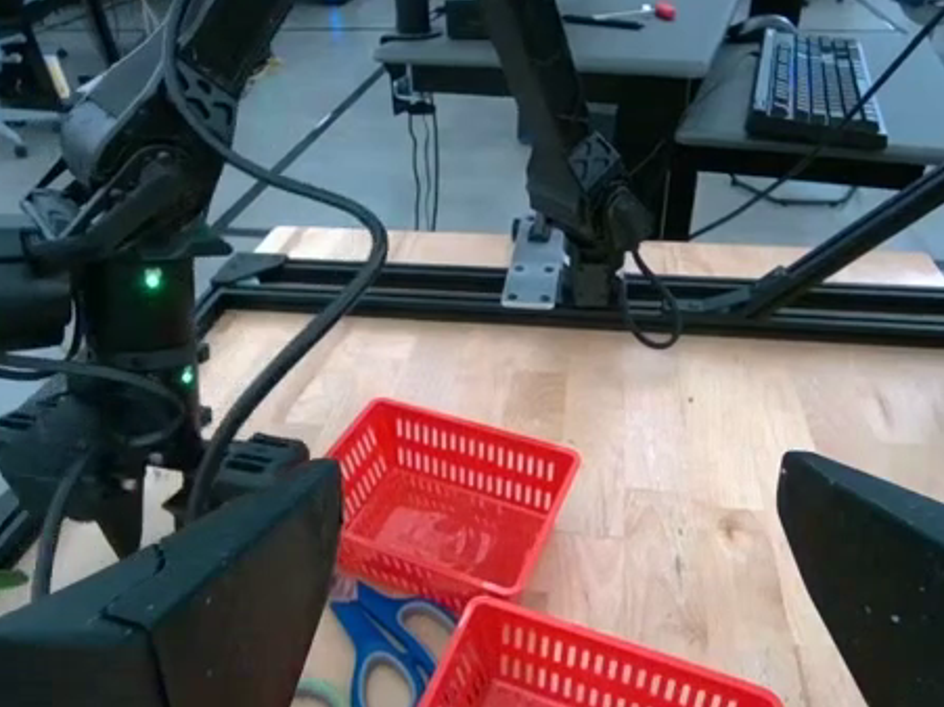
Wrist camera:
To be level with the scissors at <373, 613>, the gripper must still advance 9 inches.
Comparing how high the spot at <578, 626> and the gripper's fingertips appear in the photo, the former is lower.
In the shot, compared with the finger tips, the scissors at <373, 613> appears lower.
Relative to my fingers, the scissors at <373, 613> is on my left.
